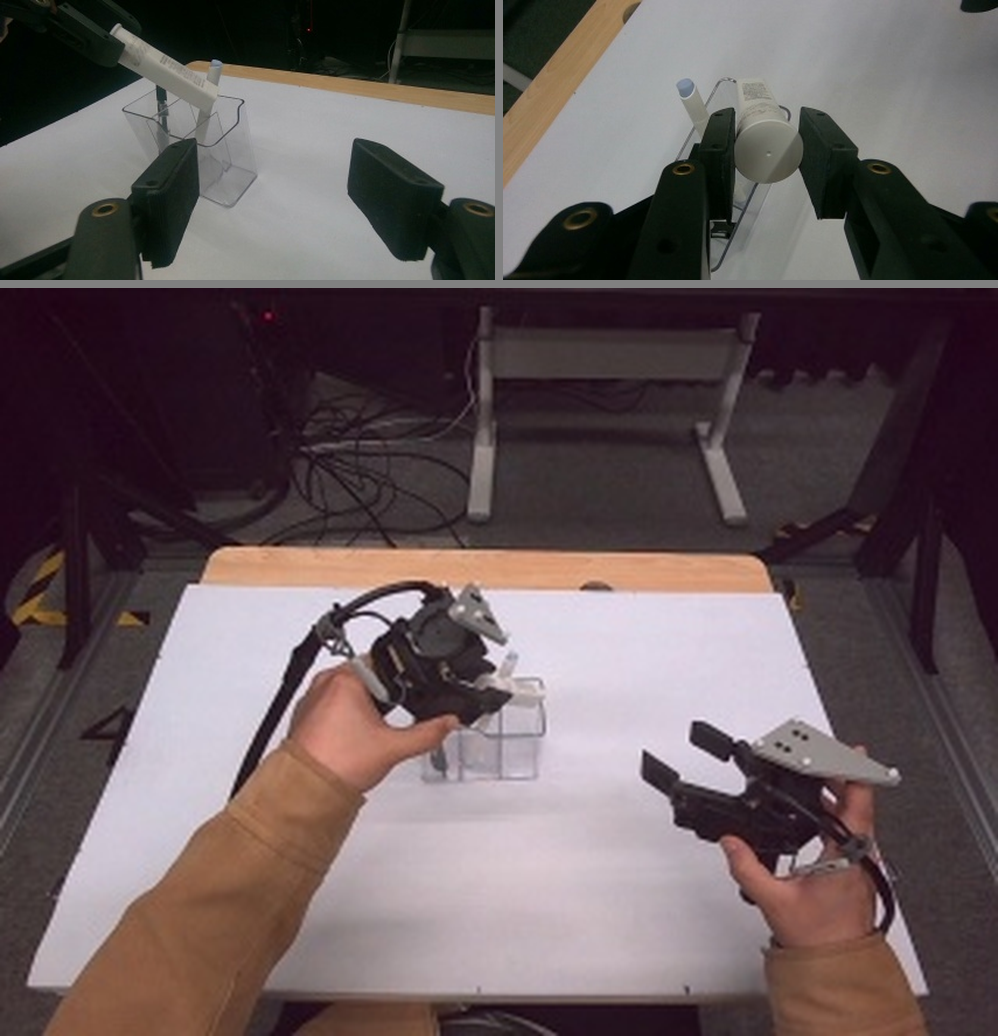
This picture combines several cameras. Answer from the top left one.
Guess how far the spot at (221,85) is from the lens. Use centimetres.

53.3 centimetres

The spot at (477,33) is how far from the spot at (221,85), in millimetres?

1474 millimetres

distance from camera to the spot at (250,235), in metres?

0.243 metres

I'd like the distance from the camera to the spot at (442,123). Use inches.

13.0 inches

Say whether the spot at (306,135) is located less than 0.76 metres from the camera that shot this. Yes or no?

yes

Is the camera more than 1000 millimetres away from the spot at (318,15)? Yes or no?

yes

